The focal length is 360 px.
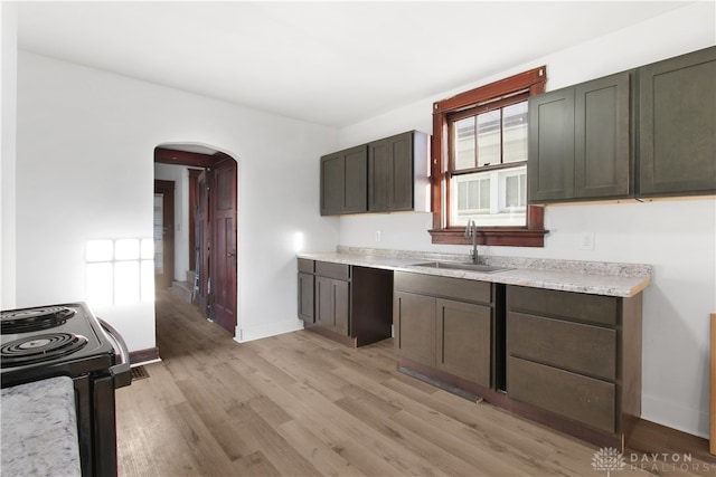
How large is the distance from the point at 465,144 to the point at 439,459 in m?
2.69

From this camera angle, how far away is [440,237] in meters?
3.54

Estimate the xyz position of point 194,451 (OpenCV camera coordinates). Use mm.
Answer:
(-930, 1213, 2016)

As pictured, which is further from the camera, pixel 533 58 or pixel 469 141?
pixel 469 141

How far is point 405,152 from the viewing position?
3471mm

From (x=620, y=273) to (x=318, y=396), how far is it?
229 cm

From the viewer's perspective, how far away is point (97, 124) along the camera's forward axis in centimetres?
304

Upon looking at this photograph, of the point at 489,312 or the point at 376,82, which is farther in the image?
the point at 376,82

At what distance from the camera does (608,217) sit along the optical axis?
97.8 inches

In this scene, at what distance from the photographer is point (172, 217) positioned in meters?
7.54

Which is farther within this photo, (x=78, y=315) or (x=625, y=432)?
(x=625, y=432)

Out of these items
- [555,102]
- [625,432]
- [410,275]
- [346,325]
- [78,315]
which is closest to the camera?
[78,315]

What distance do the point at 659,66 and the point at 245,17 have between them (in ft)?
8.20

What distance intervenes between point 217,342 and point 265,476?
233cm

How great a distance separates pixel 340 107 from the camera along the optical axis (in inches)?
158

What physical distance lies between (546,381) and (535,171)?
55.4 inches

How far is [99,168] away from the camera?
3049mm

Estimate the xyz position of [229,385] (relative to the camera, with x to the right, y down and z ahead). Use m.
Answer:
(-1.02, 1.18, 2.83)

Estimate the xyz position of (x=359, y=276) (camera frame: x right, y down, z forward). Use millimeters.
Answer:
(17, 393, 3668)

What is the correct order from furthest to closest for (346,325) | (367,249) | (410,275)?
(367,249)
(346,325)
(410,275)

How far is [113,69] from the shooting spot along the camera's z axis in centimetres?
306

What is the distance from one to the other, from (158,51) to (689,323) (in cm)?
413

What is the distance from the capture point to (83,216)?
9.78ft
